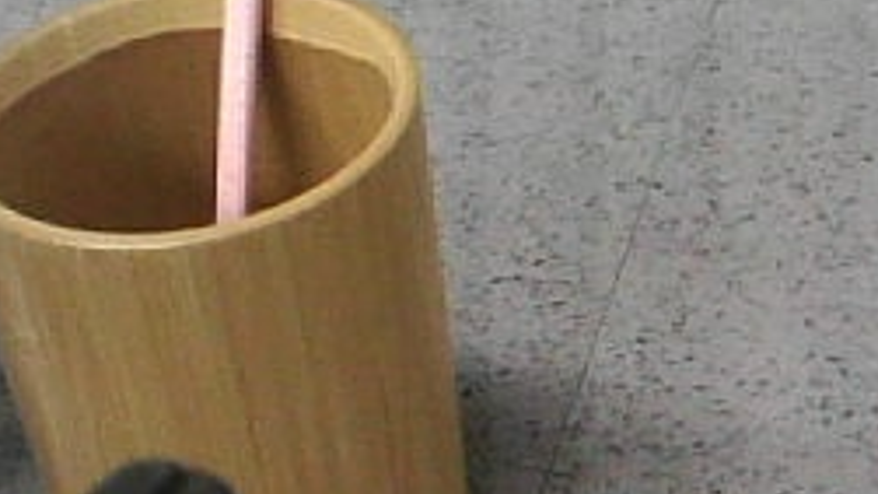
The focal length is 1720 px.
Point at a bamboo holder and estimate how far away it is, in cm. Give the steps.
Location: (267, 352)
Opposite edges: (25, 421), (443, 292)
Size in pixels = √((443 - 25)² + (421 - 292)²) = 437 px
Real size ≈ 7.6 cm
Distance from the camera = focal length · real size / size in pixels = 1720 · 7.6 / 437 = 29.9 cm
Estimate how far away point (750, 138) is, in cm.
50.8
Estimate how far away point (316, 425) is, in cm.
30.4
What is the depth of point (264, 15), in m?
0.335
